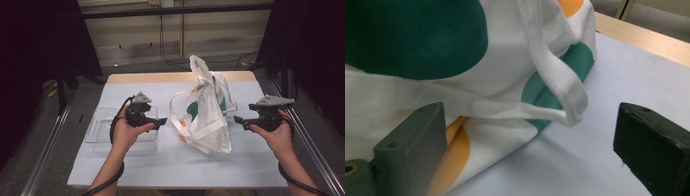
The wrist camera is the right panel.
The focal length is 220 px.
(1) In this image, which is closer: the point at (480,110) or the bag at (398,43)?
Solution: The bag at (398,43).
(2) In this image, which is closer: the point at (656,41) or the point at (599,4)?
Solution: The point at (656,41).
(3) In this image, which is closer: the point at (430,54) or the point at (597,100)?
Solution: The point at (430,54).
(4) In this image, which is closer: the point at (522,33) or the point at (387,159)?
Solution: The point at (387,159).
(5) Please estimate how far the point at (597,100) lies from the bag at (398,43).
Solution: 23 centimeters.
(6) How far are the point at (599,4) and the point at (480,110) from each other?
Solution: 162 centimeters.
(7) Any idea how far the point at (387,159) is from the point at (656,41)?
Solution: 44 centimeters.
